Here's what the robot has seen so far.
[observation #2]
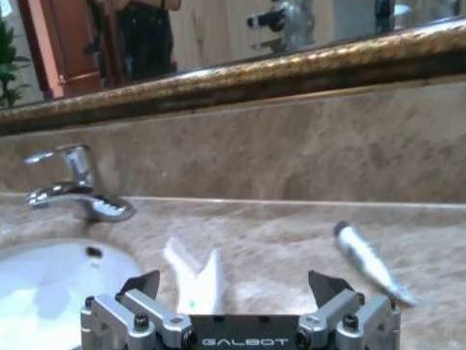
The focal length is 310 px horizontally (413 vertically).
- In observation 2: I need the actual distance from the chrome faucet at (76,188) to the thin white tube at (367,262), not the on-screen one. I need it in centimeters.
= 48.0
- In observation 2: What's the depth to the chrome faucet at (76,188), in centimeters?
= 55.2
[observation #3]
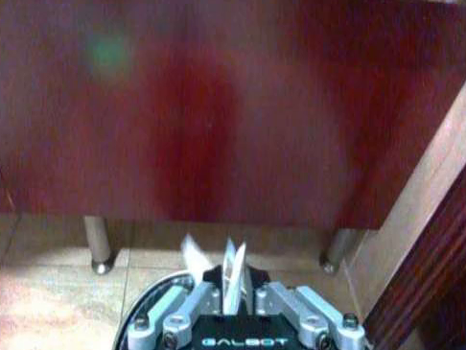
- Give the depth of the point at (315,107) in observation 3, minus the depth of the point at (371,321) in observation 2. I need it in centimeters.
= 34.7
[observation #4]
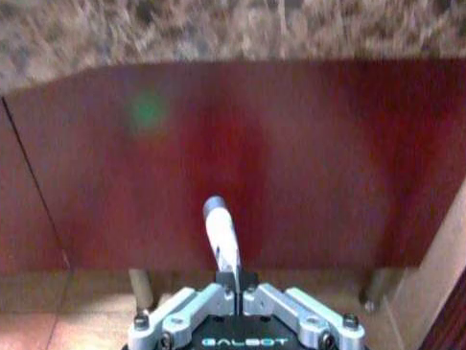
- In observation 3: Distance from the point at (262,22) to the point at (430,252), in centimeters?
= 40.4
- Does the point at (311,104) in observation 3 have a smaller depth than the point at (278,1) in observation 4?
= no
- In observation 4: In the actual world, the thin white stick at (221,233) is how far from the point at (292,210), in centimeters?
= 32.4
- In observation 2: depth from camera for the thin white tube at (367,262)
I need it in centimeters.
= 33.8
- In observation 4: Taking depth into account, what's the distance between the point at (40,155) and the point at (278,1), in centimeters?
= 39.5
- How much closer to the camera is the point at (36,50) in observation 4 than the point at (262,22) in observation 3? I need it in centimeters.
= 6.6
